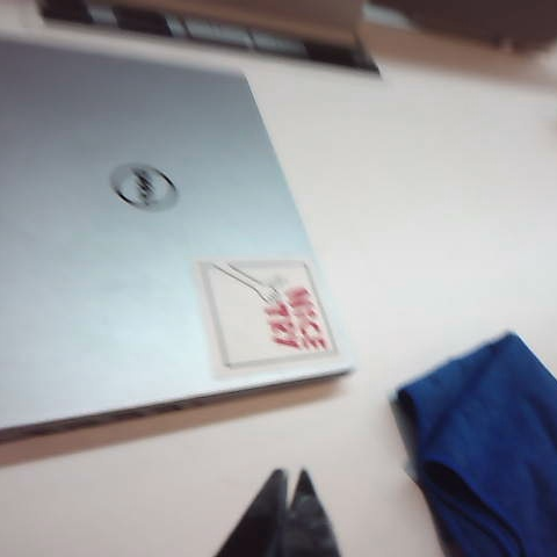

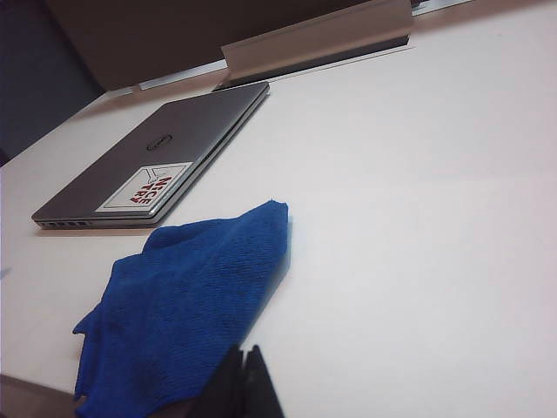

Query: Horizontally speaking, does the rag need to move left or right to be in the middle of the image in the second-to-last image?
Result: Left
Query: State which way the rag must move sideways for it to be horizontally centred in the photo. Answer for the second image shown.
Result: Right
